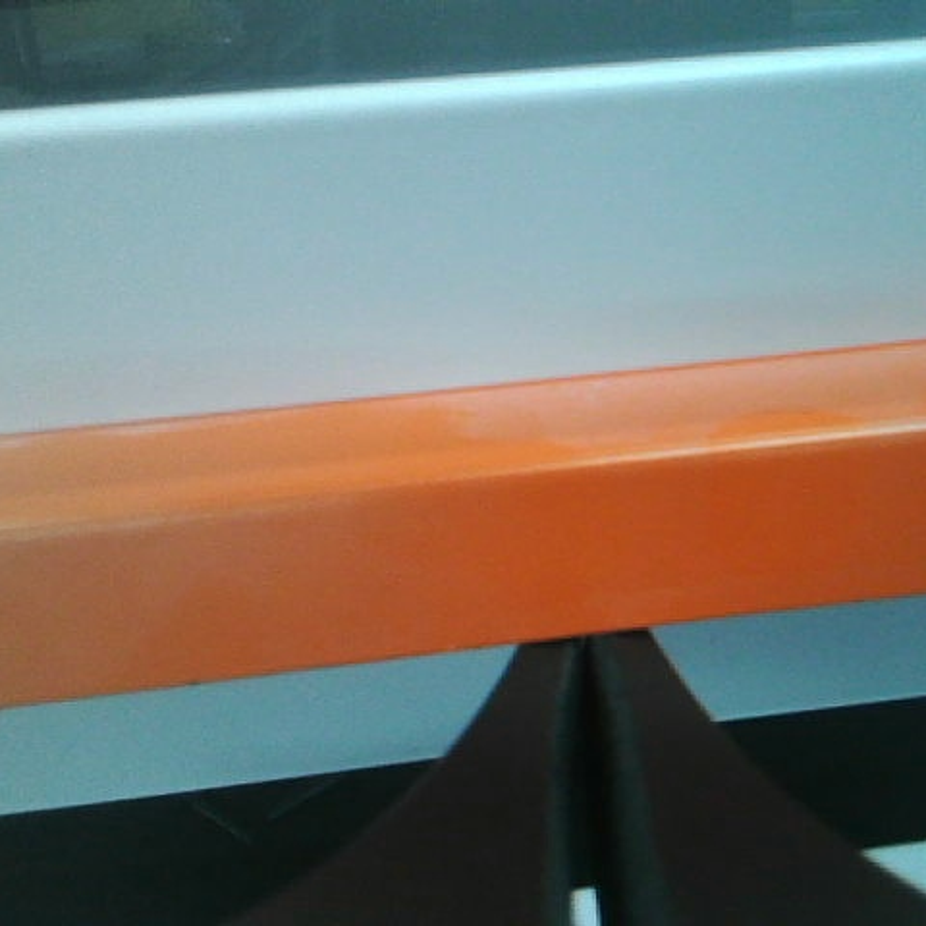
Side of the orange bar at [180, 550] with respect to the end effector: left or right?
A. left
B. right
A.
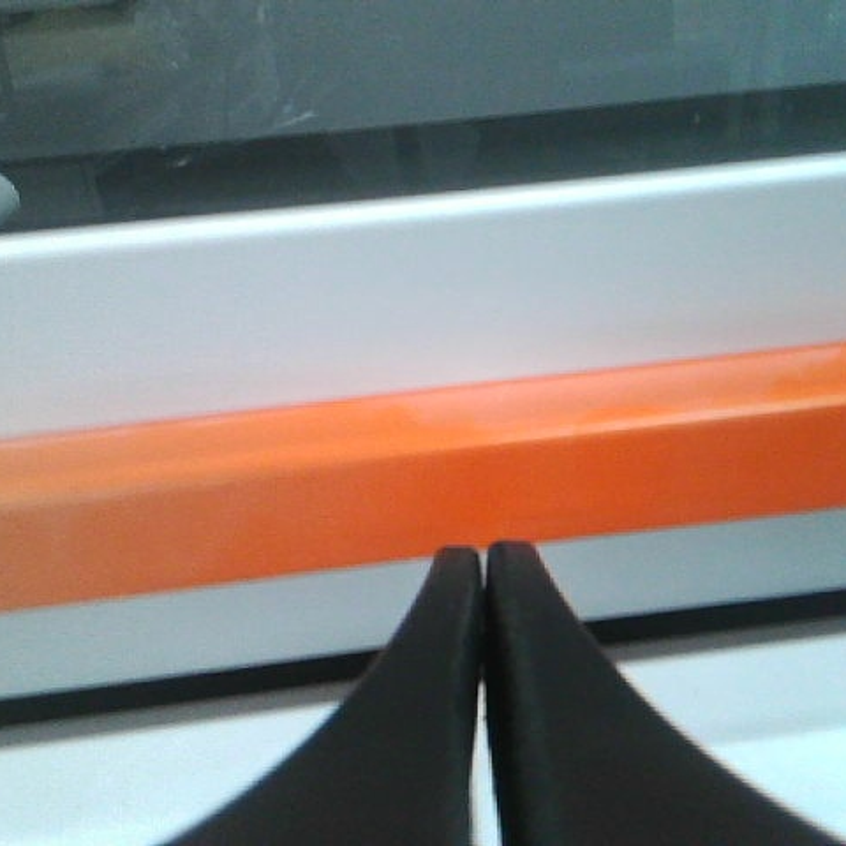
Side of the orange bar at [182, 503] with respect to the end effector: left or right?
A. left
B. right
A.
